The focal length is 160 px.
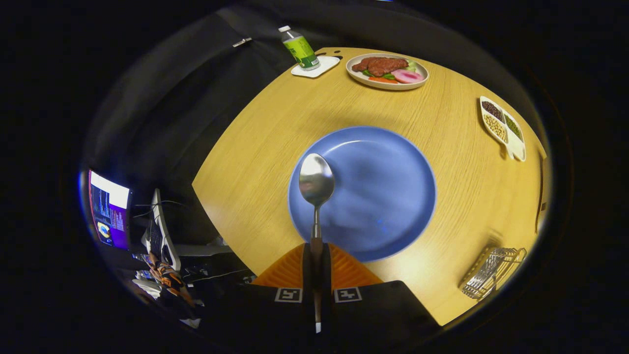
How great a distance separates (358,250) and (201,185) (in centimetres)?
43.7

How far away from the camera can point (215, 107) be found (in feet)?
1.920

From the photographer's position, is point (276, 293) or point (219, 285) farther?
point (219, 285)

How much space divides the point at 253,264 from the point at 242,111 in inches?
18.30

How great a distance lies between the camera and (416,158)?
19.5 cm

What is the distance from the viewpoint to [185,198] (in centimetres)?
66.5

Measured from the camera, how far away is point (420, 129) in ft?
0.725

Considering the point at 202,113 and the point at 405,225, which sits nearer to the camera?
the point at 405,225

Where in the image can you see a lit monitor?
(109, 209)

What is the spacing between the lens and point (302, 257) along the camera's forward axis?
111 millimetres

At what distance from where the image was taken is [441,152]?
19.8 centimetres

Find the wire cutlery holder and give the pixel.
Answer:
(492,271)

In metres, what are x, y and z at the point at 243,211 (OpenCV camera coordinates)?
(-0.147, 0.064, 0.291)

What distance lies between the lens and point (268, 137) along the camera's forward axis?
32.5 cm

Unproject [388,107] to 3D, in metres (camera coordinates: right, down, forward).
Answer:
(0.134, -0.167, 0.254)

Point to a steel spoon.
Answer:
(316, 184)

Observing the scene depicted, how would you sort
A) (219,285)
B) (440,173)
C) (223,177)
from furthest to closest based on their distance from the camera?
(219,285)
(223,177)
(440,173)

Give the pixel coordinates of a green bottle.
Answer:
(300, 48)

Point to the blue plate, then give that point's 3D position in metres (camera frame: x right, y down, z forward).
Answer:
[383,191], at (0.091, 0.013, 0.211)

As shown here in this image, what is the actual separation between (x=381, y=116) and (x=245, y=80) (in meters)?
0.779

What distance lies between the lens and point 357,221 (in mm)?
211

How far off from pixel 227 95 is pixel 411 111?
0.803 meters
